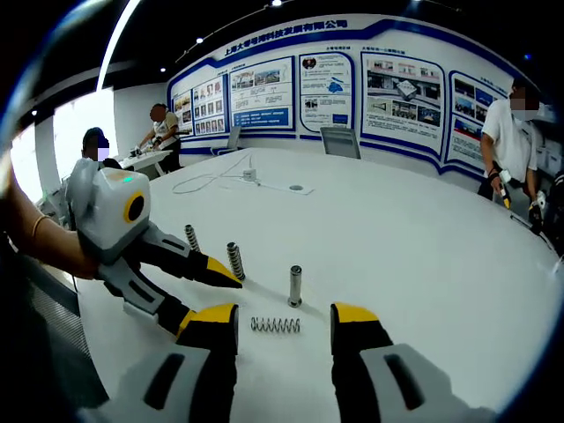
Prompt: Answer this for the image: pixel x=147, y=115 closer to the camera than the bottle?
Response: No bottle in view

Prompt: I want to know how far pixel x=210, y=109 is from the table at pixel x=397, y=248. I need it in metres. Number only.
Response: 3.61

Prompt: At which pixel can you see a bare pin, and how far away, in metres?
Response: x=295, y=285, 0.18 metres

